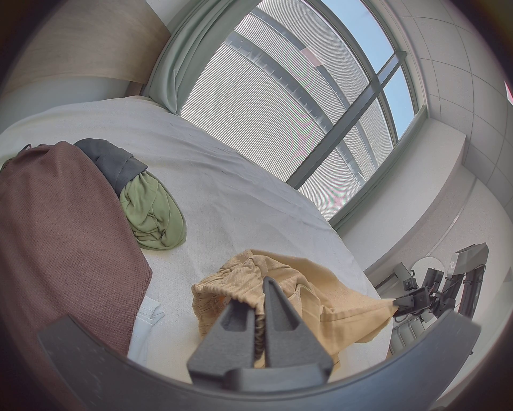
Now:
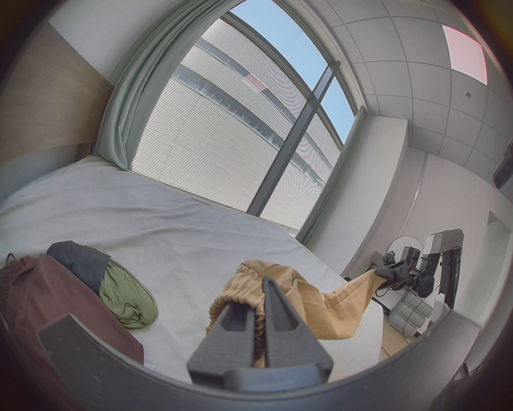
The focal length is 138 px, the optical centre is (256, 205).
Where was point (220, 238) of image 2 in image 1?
[261, 192]
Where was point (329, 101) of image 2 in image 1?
[391, 90]
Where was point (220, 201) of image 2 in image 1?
[262, 165]
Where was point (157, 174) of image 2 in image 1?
[205, 124]
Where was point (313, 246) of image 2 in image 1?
[341, 236]
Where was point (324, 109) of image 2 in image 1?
[386, 96]
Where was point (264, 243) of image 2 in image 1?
[301, 213]
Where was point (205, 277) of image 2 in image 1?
[245, 220]
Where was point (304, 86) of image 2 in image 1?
[368, 66]
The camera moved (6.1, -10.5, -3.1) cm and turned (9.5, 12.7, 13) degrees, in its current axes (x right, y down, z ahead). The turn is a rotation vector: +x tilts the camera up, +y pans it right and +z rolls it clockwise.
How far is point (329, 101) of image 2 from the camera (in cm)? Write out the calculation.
In image 1: (391, 90)
Lens distortion: too large to triangulate
Estimated depth ≈ 157.3 cm
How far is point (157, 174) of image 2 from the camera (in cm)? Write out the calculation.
In image 1: (205, 124)
Lens distortion: too large to triangulate
Estimated depth ≈ 94.5 cm
